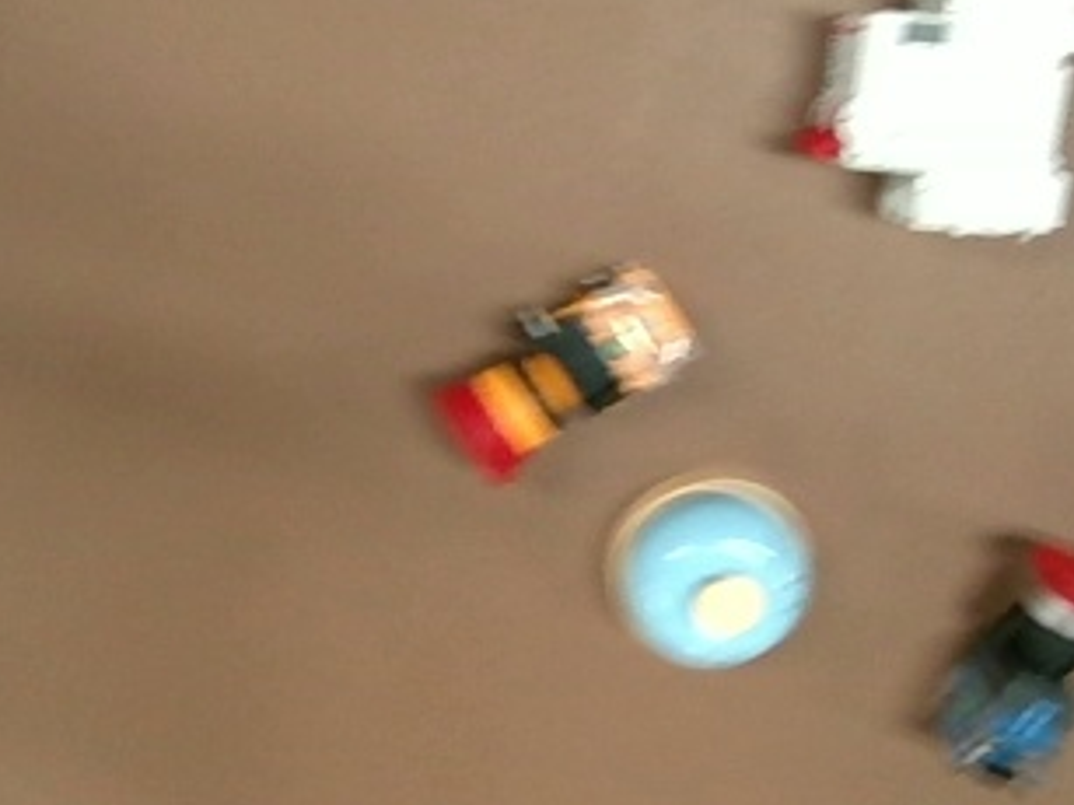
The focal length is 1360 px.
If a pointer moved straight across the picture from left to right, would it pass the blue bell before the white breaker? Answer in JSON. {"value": "yes"}
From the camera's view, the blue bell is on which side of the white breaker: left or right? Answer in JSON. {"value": "left"}
